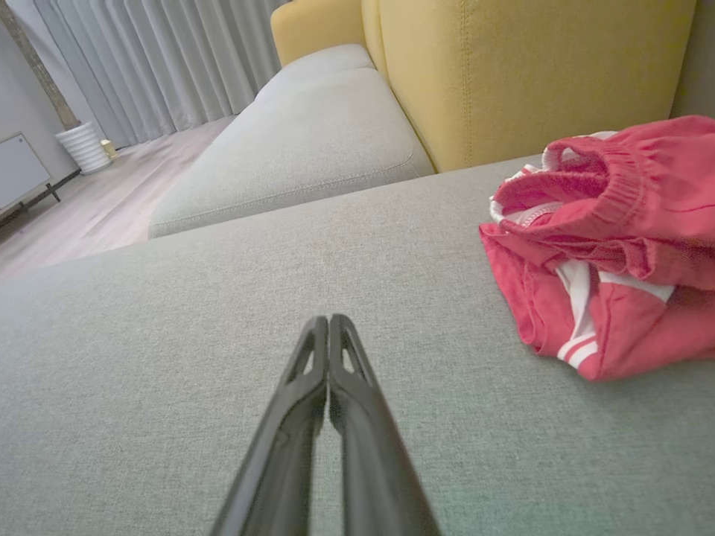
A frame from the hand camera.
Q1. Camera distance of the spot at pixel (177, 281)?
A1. 0.362 m

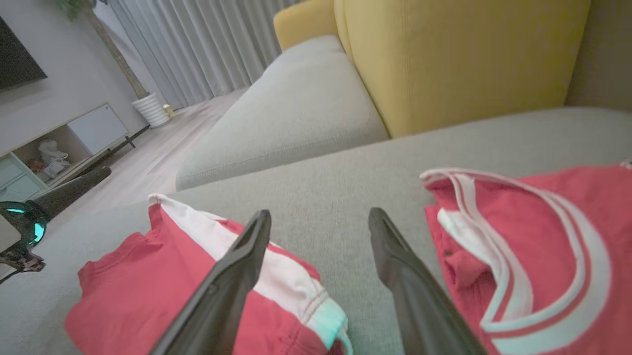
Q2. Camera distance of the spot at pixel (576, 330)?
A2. 0.109 m

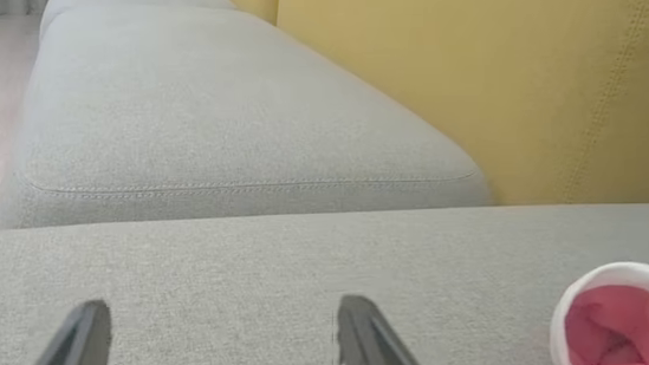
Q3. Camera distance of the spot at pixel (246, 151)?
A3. 0.632 m

